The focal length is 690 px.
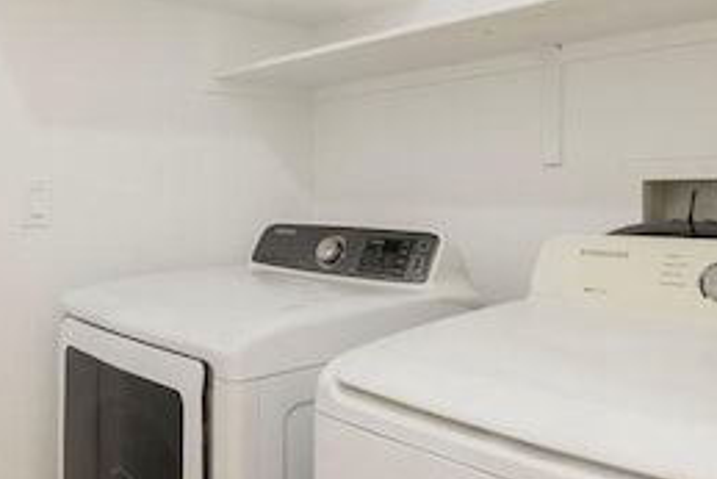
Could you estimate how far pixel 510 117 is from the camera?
1.85 meters

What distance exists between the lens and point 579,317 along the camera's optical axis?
132 cm

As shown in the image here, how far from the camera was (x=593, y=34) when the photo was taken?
5.38 ft

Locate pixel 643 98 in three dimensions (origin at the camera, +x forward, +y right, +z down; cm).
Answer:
(164, 61, -32)

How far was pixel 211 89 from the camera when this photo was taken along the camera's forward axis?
80.9 inches

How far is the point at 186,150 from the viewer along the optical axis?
2.01 meters

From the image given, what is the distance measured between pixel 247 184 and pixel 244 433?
44.0 inches

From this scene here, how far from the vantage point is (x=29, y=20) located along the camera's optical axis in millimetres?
1656

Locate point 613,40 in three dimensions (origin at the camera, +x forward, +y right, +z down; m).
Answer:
(1.66, 0.56, -0.46)

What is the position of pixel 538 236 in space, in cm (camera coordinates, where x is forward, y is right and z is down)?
(182, 42, -2)

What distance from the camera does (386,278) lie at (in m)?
1.64

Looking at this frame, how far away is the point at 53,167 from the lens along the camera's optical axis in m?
1.74

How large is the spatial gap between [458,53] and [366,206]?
23.5 inches

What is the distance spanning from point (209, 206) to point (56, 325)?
0.57 m

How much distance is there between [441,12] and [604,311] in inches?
39.9

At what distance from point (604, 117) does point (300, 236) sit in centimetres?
81

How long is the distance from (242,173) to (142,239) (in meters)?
0.40

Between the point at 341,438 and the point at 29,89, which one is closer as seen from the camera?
the point at 341,438

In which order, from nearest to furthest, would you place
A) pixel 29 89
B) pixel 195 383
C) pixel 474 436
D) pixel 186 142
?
pixel 474 436 → pixel 195 383 → pixel 29 89 → pixel 186 142

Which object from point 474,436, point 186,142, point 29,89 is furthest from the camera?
point 186,142

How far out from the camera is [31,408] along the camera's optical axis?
1.75 metres

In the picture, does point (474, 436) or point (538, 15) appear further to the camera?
point (538, 15)

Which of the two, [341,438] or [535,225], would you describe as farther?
[535,225]
